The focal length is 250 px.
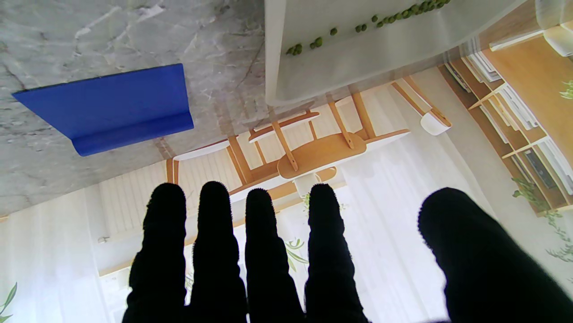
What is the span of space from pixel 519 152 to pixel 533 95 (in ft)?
0.457

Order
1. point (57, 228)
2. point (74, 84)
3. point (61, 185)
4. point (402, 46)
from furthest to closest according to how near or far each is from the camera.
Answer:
point (57, 228), point (61, 185), point (402, 46), point (74, 84)

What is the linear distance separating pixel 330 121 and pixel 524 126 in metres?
0.374

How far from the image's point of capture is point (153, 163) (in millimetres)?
498

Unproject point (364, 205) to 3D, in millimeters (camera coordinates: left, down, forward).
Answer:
(-153, 77, 445)

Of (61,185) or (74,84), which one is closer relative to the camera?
(74,84)

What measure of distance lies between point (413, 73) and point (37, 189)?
0.719 meters

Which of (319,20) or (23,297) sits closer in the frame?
(319,20)

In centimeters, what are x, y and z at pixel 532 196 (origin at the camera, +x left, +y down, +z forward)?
(-45.2, 6.0, 43.0)

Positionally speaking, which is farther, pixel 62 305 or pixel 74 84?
pixel 62 305

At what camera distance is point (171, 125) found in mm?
259

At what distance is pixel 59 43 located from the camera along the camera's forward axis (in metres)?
0.135

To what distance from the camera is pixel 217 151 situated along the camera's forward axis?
503 millimetres

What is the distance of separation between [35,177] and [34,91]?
24.3cm

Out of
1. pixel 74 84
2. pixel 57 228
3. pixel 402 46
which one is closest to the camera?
pixel 74 84

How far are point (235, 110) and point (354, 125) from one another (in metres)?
0.258

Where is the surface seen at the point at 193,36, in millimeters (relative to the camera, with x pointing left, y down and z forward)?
(60, -88, 168)

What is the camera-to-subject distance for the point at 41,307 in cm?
41.8

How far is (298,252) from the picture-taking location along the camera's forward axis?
43.1cm

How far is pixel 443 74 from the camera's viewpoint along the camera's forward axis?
51.9 cm

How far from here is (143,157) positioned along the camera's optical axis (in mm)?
423

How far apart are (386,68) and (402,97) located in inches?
11.53

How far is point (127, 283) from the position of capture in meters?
0.435
